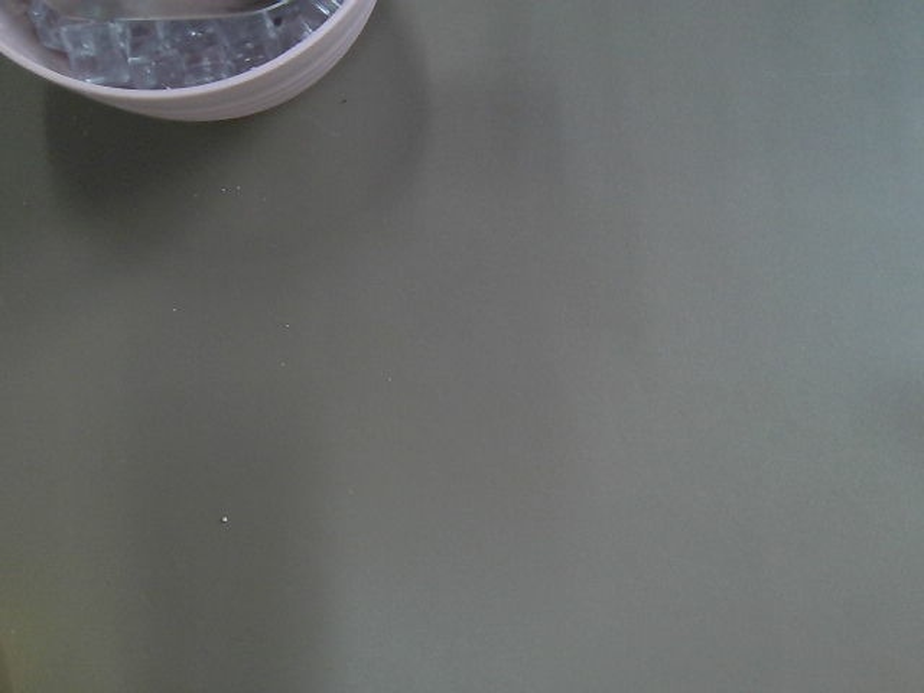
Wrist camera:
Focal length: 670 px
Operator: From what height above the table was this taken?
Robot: It's 35 centimeters up.
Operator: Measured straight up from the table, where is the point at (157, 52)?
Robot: It's 5 centimeters up.
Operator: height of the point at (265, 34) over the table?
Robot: Its height is 5 centimeters.
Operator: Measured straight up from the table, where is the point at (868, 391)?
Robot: It's 0 centimeters up.
